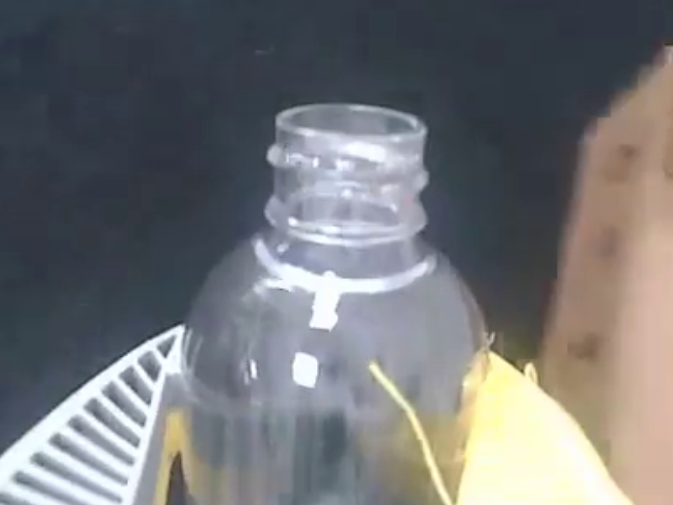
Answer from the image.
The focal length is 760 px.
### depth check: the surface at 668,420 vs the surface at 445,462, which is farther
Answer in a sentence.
Of the surface at 668,420 and the surface at 445,462, the one sitting further away is the surface at 668,420.

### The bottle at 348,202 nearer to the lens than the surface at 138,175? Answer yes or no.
Yes

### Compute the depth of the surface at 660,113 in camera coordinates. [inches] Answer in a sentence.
The camera sees the surface at 660,113 at a depth of 9.6 inches.

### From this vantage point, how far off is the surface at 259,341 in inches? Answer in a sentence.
Seen from the camera, the surface at 259,341 lies at a depth of 4.2 inches.

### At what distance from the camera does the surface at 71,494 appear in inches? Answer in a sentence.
From the viewpoint of this photo, the surface at 71,494 is 3.7 inches away.

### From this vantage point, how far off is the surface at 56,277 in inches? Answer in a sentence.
Along the camera's viewing axis, the surface at 56,277 is 9.1 inches out.

